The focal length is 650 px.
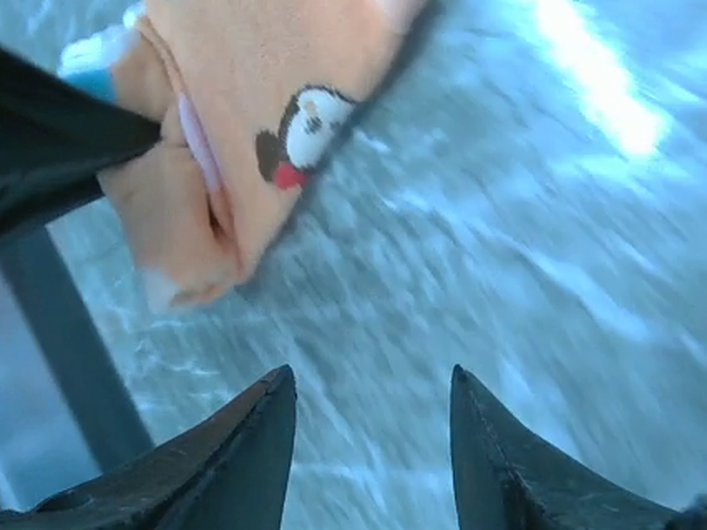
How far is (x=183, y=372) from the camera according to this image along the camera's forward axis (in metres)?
0.392

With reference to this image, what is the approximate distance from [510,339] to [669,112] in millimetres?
86

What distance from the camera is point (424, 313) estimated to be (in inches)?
9.33

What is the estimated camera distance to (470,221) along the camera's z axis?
0.696 ft

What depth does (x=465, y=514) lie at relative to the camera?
115 millimetres

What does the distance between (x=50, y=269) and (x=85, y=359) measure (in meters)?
0.073

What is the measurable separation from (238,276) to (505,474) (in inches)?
9.03

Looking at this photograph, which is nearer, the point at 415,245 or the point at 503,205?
the point at 503,205

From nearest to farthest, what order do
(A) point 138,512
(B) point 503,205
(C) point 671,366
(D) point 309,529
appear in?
(A) point 138,512
(C) point 671,366
(B) point 503,205
(D) point 309,529

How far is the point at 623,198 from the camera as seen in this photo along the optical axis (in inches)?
6.81

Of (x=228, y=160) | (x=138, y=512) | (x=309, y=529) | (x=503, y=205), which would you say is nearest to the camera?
(x=138, y=512)

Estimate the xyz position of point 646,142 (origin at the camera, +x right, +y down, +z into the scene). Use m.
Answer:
(0.075, -0.032, 0.165)

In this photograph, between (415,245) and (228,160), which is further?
(228,160)

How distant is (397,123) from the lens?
22.5cm

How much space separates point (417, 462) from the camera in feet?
0.850

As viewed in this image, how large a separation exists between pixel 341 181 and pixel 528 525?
19.9 cm

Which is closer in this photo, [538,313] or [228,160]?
[538,313]

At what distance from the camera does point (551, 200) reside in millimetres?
189

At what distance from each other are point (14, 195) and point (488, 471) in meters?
0.241

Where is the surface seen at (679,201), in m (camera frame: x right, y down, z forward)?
(0.083, -0.016, 0.162)

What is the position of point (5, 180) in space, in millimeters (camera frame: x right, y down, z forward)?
(-129, -31, 252)

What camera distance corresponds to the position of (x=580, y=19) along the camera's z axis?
0.561ft

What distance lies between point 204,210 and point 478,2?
15.1cm
